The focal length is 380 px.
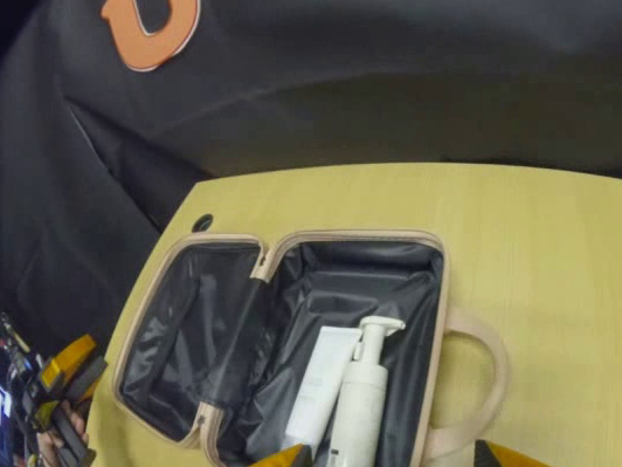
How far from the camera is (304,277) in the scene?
1.599 ft

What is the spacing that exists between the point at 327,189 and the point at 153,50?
1.555 feet

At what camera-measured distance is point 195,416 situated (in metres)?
0.353

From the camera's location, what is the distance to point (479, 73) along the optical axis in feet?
1.380

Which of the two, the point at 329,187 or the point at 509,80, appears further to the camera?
the point at 329,187

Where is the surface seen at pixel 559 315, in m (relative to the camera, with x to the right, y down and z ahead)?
(0.285, 0.101, 0.344)

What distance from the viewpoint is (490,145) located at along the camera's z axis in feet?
1.703

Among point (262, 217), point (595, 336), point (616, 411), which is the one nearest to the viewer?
point (616, 411)

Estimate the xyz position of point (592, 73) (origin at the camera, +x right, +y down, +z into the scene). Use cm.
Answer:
(33.4, -25.9, 32.8)

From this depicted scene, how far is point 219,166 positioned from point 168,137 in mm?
143

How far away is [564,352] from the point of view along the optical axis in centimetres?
31.4

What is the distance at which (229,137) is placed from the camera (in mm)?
697

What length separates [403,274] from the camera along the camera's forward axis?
43.2 centimetres

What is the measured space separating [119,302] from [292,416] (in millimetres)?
681

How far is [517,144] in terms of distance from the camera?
1.615 feet

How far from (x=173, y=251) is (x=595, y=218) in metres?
0.640

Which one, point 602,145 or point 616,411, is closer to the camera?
point 616,411

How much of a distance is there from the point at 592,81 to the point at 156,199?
100.0cm

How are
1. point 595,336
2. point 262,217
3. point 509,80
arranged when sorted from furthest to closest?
1. point 262,217
2. point 509,80
3. point 595,336

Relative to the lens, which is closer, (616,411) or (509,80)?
(616,411)

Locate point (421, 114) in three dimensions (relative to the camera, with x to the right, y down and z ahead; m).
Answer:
(0.158, -0.213, 0.520)

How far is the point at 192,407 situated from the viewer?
0.363 meters

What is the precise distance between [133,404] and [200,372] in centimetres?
12.4
